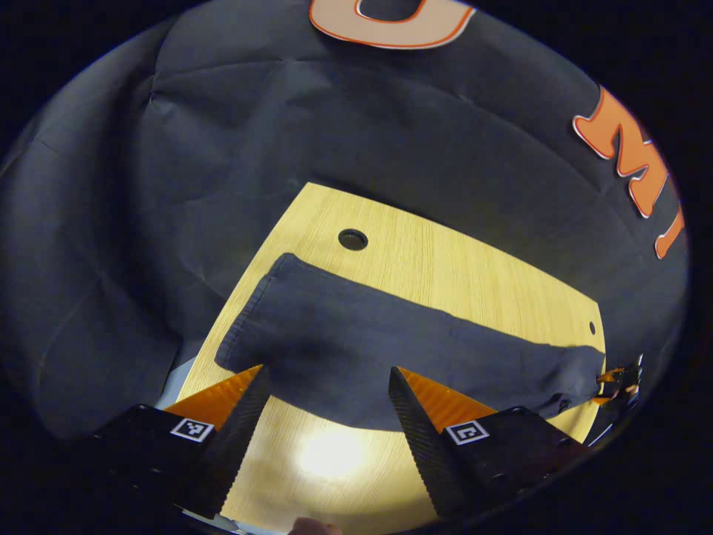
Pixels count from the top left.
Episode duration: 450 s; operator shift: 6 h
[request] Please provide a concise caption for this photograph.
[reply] Gripper above dark fabric on a table
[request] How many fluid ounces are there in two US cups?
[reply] Two US cups contain 16 US fluid ounces.
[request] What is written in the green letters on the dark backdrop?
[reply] The letters on the backdrop are not green; they are orange and pale in tone, and only partly visible.
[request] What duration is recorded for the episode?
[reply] The recorded episode duration is 450 s.
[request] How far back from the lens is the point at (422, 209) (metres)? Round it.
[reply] 0.56 metres.
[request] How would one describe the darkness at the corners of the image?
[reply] Heavy black vignetting
